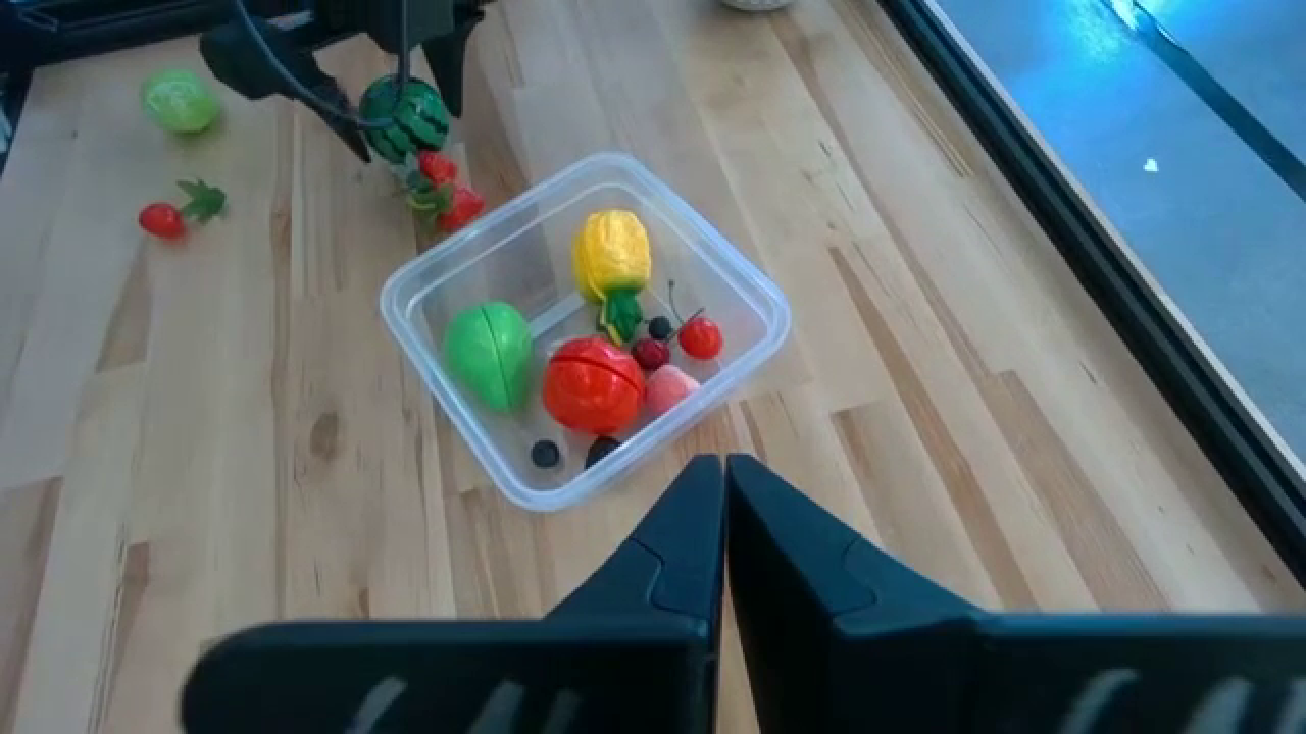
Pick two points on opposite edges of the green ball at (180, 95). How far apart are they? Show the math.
Physical size ≈ 4.5 cm
Edges: (180, 70), (180, 131)
Size in the image = 131 - 70 = 61 px
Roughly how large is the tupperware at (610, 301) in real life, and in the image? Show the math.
Physical size ≈ 20.1 cm
Edges: (449, 416), (714, 228)
Size in the image = √((714 - 449)² + (416 - 228)²) = 325 px
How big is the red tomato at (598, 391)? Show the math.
Physical size ≈ 5.3 cm
Edges: (552, 361), (635, 416)
Size in the image = √((635 - 552)² + (416 - 361)²) = 100 px
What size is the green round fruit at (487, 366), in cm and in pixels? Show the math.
Physical size ≈ 5.8 cm
Edges: (487, 302), (487, 404)
Size in the image = 404 - 302 = 102 px
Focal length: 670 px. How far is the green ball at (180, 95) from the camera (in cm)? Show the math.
Depth = focal length × physical size / size in the image = 670 × 4.5 / 61 = 49.4 cm
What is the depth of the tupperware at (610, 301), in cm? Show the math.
Depth = focal length × physical size / size in the image = 670 × 20.1 / 325 = 41.4 cm
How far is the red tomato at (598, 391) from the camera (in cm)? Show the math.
Depth = focal length × physical size / size in the image = 670 × 5.3 / 100 = 35.5 cm
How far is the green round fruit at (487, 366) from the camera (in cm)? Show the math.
Depth = focal length × physical size / size in the image = 670 × 5.8 / 102 = 38.1 cm
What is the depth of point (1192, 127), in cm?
153.4
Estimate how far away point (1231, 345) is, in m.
1.271
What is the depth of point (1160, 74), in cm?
161.8
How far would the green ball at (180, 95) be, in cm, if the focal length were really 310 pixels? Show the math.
Depth = focal length × physical size / size in the image = 310 × 4.5 / 61 = 22.9 cm
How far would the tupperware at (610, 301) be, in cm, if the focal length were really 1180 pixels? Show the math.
Depth = focal length × physical size / size in the image = 1180 × 20.1 / 325 = 73.0 cm
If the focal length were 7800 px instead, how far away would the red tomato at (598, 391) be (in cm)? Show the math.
Depth = focal length × physical size / size in the image = 7800 × 5.3 / 100 = 413.4 cm
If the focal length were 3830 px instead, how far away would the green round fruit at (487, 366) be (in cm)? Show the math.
Depth = focal length × physical size / size in the image = 3830 × 5.8 / 102 = 217.8 cm
